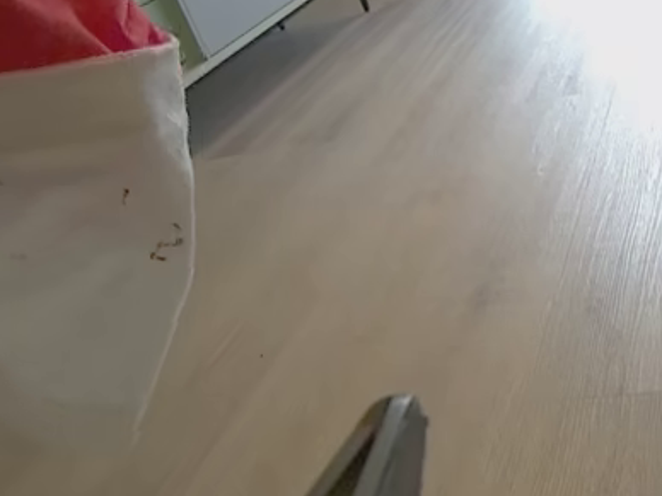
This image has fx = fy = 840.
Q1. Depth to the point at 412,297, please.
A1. 114.1 centimeters

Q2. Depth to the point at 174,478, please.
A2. 100.9 centimeters

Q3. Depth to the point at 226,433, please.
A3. 103.9 centimeters

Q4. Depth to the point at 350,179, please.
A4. 158.7 centimeters

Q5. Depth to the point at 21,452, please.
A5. 119.7 centimeters

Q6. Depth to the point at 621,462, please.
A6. 72.2 centimeters

